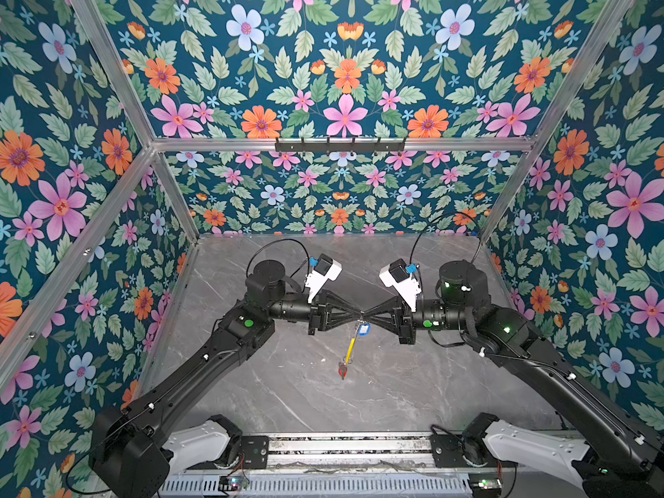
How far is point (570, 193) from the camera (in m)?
0.84
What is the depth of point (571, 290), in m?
0.85
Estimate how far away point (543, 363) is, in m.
0.44
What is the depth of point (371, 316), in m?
0.61
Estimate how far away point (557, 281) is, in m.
0.90
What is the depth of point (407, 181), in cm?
108.3
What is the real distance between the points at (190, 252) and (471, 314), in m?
1.09
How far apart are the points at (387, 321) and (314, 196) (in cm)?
66.1
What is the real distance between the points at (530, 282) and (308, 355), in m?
0.78
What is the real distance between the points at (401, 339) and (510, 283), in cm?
77.6
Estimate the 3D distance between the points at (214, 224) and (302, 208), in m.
0.37
